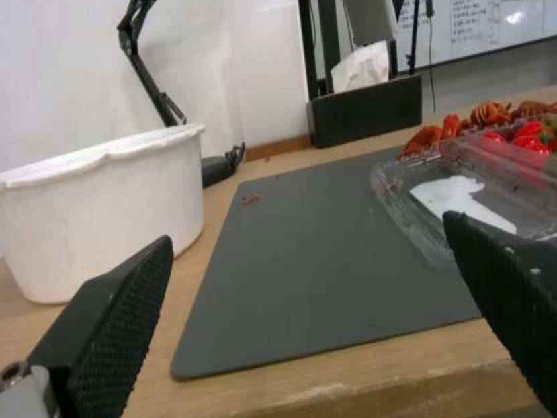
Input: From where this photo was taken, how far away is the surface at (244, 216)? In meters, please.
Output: Maybe 0.399 meters.
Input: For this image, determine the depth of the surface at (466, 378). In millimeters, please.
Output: The camera is 147 millimeters from the surface at (466, 378).
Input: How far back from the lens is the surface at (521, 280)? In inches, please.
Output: It's 3.2 inches away.
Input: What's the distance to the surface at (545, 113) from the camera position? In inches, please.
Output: Depth: 15.0 inches.
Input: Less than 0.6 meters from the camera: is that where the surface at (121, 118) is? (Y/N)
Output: N
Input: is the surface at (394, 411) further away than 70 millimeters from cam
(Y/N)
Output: Y
